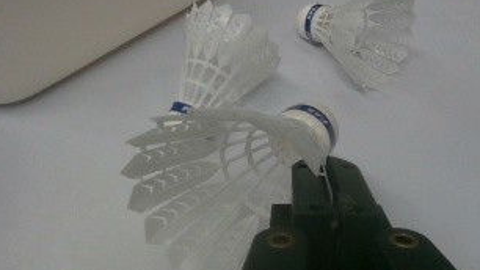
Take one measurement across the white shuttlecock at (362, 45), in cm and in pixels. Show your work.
Real size ≈ 5.9 cm
Endpoints: (351, 1), (373, 89)
Apparent size = √((373 - 351)² + (89 - 1)²) = 91 px
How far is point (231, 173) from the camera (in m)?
0.15
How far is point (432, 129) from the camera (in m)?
0.22
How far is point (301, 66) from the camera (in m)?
0.25
